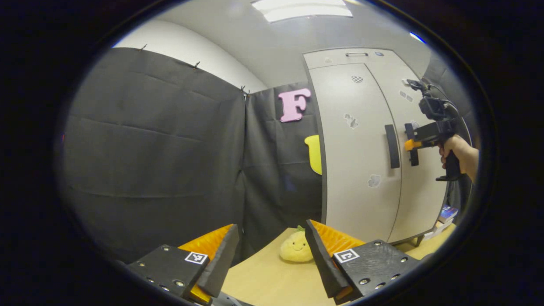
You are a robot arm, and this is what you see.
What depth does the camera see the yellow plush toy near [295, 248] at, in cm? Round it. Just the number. 42
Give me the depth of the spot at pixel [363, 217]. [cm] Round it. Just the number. 28
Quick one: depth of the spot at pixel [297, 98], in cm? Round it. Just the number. 89
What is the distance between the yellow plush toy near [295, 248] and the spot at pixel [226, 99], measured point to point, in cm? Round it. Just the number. 100
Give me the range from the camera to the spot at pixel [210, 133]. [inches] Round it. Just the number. 28
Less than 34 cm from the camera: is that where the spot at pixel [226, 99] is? No.
